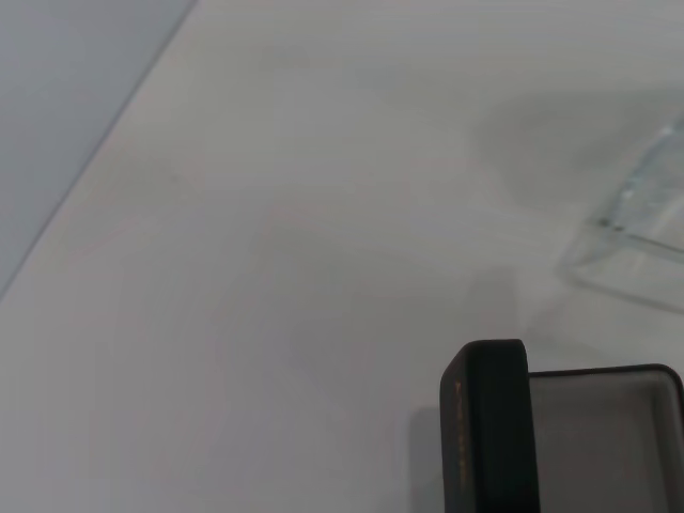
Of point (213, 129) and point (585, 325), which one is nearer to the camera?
point (585, 325)

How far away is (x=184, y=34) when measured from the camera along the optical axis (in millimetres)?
509

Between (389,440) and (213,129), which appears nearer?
(389,440)

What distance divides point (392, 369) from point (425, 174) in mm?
123

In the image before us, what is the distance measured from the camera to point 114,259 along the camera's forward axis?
0.45m

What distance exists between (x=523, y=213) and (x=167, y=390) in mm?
236

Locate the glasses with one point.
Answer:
[641, 208]

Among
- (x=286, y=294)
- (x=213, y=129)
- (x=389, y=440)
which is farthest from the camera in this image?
(x=213, y=129)

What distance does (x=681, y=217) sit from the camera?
0.35 m

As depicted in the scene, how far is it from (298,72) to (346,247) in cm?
14.8

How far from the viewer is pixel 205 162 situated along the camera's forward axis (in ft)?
1.50

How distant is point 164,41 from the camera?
49.9 cm

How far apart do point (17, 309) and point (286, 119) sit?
23.3cm

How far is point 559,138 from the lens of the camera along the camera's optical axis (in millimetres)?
388

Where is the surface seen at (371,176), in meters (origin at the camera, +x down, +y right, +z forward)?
(-0.052, 0.023, 0.409)

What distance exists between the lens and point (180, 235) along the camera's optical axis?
1.446 ft

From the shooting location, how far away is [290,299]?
1.290ft

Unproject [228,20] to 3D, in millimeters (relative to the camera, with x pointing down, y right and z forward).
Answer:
(-184, -82, 506)
